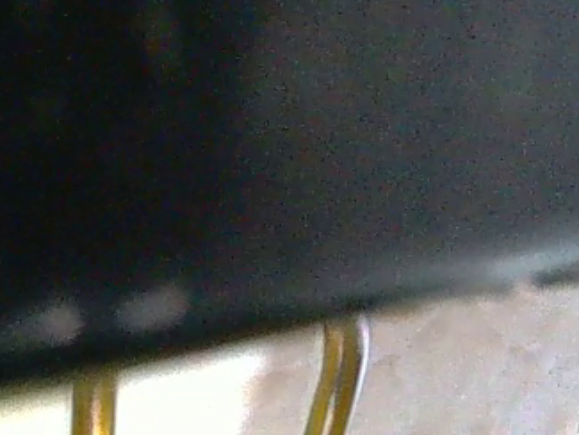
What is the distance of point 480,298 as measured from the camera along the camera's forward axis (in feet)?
0.637

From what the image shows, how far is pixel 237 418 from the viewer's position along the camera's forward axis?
0.136 metres

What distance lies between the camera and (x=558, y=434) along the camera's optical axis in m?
0.238

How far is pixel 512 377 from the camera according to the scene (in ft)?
0.696

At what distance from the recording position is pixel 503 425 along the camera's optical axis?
8.32 inches

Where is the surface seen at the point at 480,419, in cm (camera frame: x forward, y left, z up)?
(20.2, -5.3, -5.7)

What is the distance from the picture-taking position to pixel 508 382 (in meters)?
0.211

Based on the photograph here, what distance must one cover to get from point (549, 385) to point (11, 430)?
17.8 centimetres

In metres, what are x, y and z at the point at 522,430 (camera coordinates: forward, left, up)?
(0.221, -0.070, -0.065)

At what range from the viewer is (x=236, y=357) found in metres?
0.134

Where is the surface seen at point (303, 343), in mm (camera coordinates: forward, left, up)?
(147, -3, -26)

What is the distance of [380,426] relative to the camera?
0.556 feet

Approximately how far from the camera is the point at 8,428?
102 millimetres
